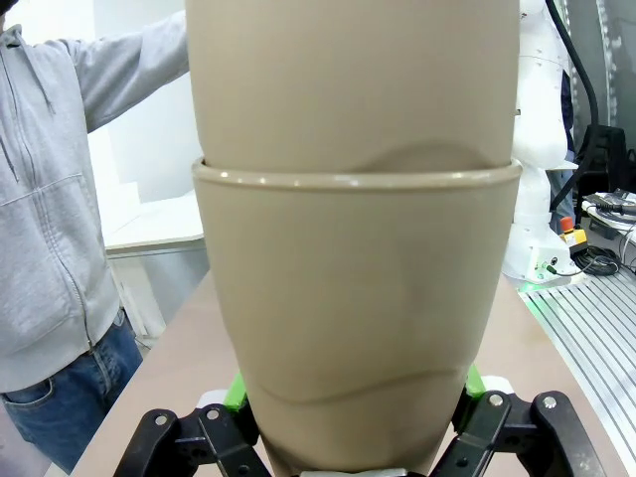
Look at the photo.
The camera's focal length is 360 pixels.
Input: What's the z-distance of point (595, 168) from the camera? Reply in plain English.
Output: Looking through the camera, point (595, 168) is about 216.6 cm away.
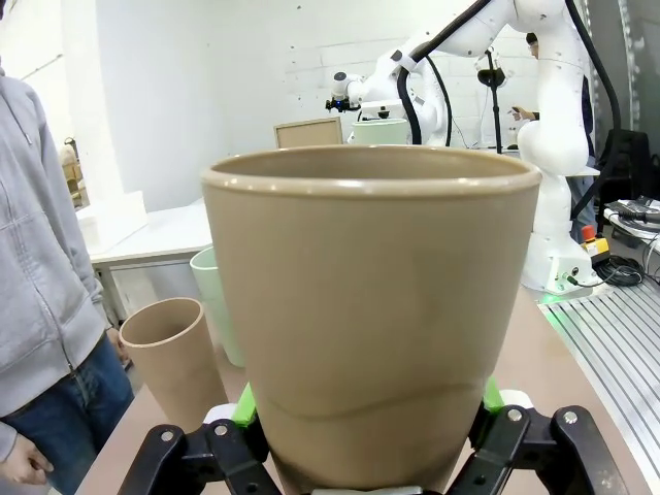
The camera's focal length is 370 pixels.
Input: What's the z-distance of point (239, 457) from the camera? Reply in plain English.
Output: Looking through the camera, point (239, 457) is about 8.3 cm away.
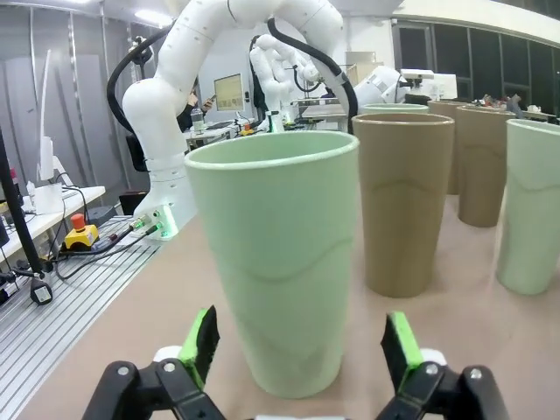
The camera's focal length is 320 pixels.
Input: What's the z-distance of point (175, 314) from the camera? Reply in plain English.
Output: Looking through the camera, point (175, 314) is about 29.2 cm away.
